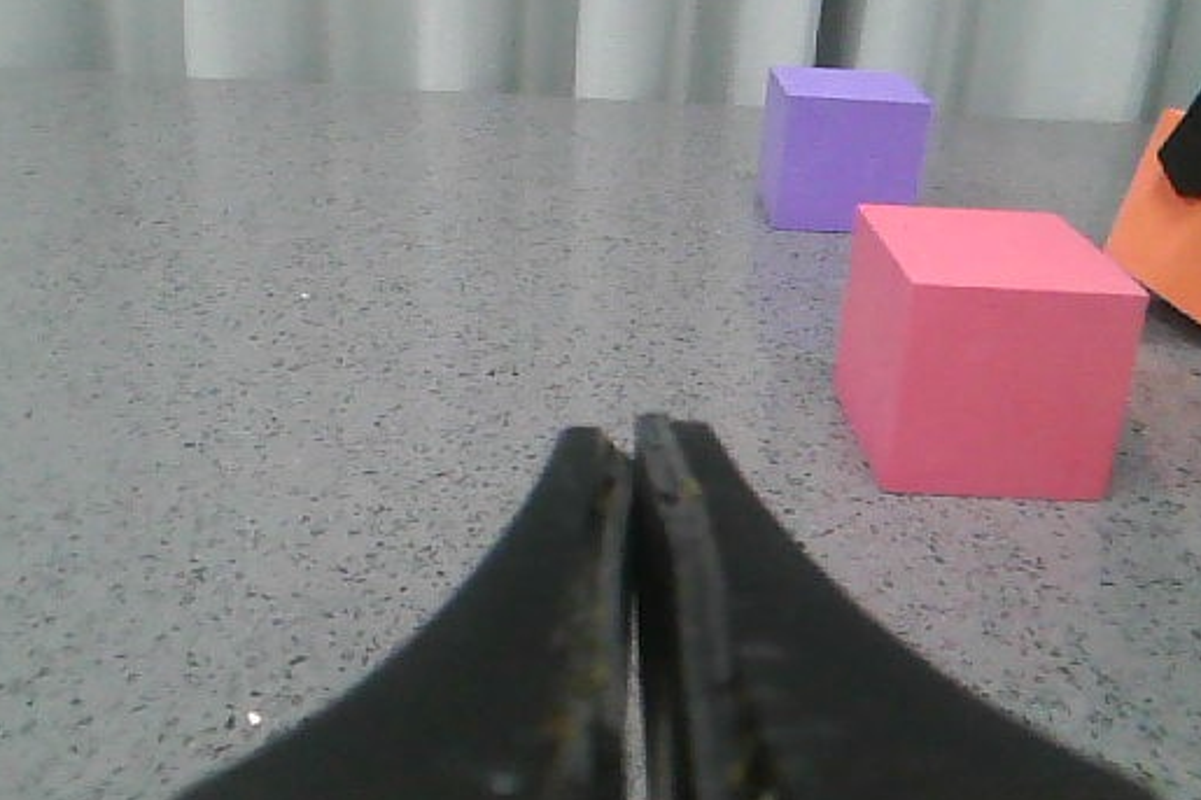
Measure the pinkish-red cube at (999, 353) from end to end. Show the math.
True span ≈ 8.1 cm
Opposite edges: (841, 346), (1132, 359)
Apparent span = √((1132 − 841)² + (359 − 346)²) = 291 px
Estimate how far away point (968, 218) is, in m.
0.332
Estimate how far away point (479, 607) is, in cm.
8.2
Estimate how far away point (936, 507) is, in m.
0.299
